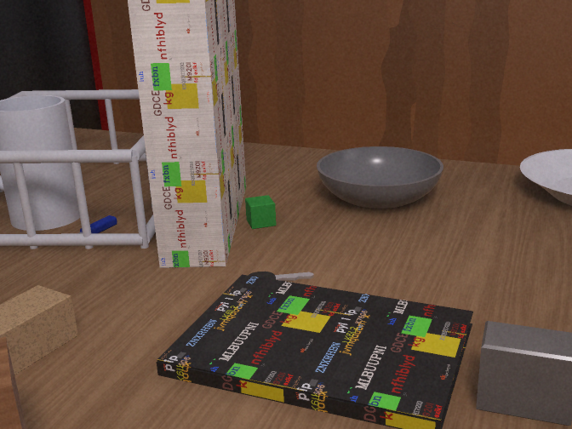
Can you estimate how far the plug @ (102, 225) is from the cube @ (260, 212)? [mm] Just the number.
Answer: 144
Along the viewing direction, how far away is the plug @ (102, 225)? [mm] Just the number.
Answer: 621
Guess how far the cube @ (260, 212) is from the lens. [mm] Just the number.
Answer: 612
